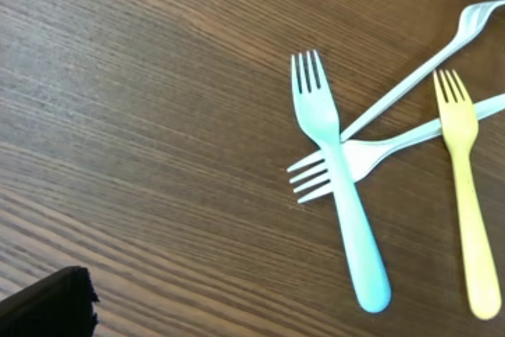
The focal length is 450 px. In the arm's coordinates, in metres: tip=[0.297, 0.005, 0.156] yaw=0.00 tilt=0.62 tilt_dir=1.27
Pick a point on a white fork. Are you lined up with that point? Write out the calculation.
White fork: pixel (363, 153)
Going straight down, the gripper lands at: (247, 226)
Offset right in the picture: about 0.068 m
Offset up in the picture: about 0.043 m
Picture right, in the arm's axes = (cos(yaw), sin(yaw)) = (cos(0.00), sin(0.00)) = (1.000, 0.000)
Picture up, in the arm's axes = (-sin(yaw), cos(yaw)) = (0.000, 1.000)
Move = offset right * picture right + offset up * picture up = 0.068 * (1.000, 0.000) + 0.043 * (0.000, 1.000) = (0.068, 0.043) m
Goal = tip + move = (0.297, 0.005) + (0.068, 0.043) = (0.365, 0.048) m
Distance to move = sqrt(0.068^2 + 0.043^2) = 0.080 m
Lined up (within 0.02 m)? 0.080 >= 0.02, so no
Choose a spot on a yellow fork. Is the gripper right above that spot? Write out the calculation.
Yellow fork: pixel (454, 100)
Going straight down, the gripper lands at: (247, 226)
Offset right in the picture: about 0.130 m
Offset up in the picture: about 0.079 m
Picture right, in the arm's axes = (cos(yaw), sin(yaw)) = (cos(0.00), sin(0.00)) = (1.000, 0.000)
Picture up, in the arm's axes = (-sin(yaw), cos(yaw)) = (0.000, 1.000)
Move = offset right * picture right + offset up * picture up = 0.130 * (1.000, 0.000) + 0.079 * (0.000, 1.000) = (0.130, 0.079) m
Goal = tip + move = (0.297, 0.005) + (0.130, 0.079) = (0.427, 0.084) m
Distance to move = sqrt(0.130^2 + 0.079^2) = 0.152 m
Lined up (within 0.02 m)? 0.152 >= 0.02, so no
